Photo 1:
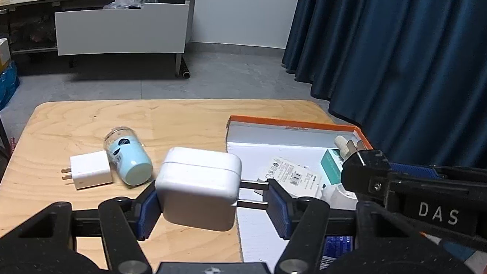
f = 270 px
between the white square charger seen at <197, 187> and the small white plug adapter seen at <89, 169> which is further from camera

For the white square charger seen at <197, 187> versus the small white plug adapter seen at <89, 169>, the deeper object is the small white plug adapter.

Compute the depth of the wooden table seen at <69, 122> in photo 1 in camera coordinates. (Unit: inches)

The wooden table seen at <69, 122> in photo 1 sits 15.9 inches from the camera.

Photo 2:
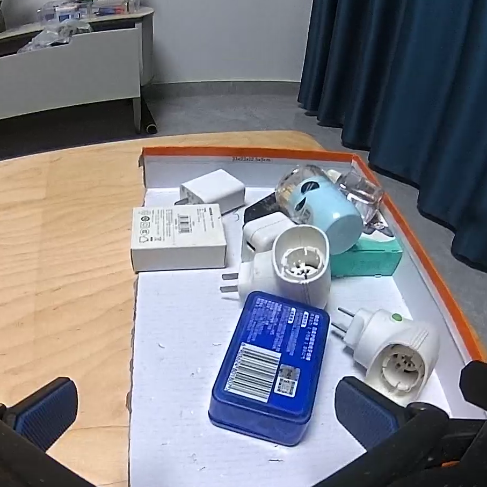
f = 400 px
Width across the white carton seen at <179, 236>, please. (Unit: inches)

For the white carton seen at <179, 236>, the width is 2.9 inches.

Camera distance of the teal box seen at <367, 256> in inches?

The estimated depth of the teal box seen at <367, 256> from the camera is 12.1 inches.

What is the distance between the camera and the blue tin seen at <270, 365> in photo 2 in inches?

The camera is separated from the blue tin seen at <270, 365> in photo 2 by 8.9 inches.

